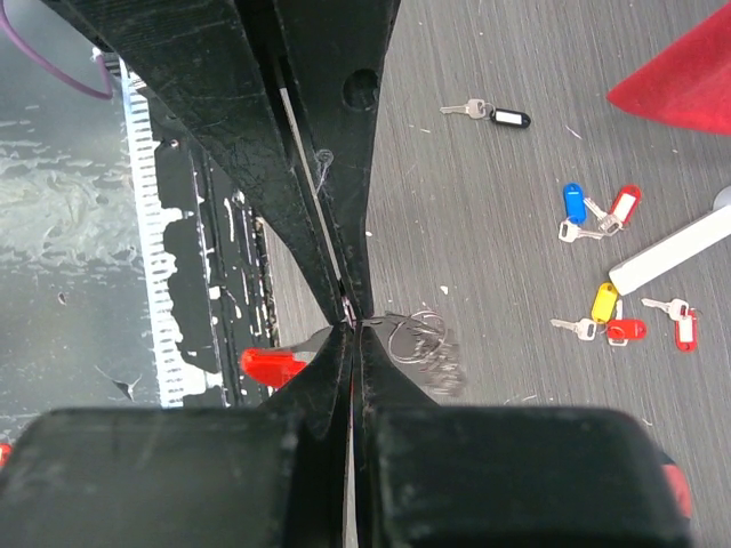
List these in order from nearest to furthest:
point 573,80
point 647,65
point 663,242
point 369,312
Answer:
point 369,312, point 647,65, point 663,242, point 573,80

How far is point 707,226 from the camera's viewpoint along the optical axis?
19.39 inches

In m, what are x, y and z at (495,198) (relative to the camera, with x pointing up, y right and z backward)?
(0.093, 0.155, -0.512)

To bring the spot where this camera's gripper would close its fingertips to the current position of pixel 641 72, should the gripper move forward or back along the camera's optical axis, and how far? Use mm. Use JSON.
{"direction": "forward", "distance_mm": 222}

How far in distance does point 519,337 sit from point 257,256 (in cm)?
30.6

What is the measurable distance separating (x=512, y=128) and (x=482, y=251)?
0.489 ft

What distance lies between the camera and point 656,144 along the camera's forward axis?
0.52 metres

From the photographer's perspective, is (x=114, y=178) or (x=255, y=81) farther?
(x=114, y=178)

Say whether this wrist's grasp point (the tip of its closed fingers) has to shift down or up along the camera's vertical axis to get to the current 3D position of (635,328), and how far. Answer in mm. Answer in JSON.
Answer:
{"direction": "down", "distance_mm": 37}

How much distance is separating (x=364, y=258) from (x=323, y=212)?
0.072 ft

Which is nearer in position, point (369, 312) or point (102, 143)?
point (369, 312)

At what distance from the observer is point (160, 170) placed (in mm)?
504

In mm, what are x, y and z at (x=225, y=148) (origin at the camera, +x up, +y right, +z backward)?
(27, -28, -92)

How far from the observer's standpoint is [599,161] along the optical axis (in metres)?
0.52

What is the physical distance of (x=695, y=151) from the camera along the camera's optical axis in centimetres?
52.0

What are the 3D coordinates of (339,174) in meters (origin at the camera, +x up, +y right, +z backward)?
(0.025, -0.005, -0.105)

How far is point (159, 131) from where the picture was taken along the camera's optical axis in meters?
0.51

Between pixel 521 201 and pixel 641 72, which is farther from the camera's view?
pixel 521 201

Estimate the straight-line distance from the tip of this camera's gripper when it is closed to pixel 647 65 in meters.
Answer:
0.37

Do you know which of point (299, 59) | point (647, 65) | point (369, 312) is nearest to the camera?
point (299, 59)

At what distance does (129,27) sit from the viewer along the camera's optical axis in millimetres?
68

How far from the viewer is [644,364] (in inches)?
19.75

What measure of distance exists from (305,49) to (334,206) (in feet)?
0.13

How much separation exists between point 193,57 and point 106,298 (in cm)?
49.0

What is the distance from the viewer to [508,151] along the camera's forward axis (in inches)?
20.31

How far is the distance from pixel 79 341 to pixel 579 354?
0.56 meters

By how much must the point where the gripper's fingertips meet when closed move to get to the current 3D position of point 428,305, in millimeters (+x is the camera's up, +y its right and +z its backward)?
(-12, 80, -352)
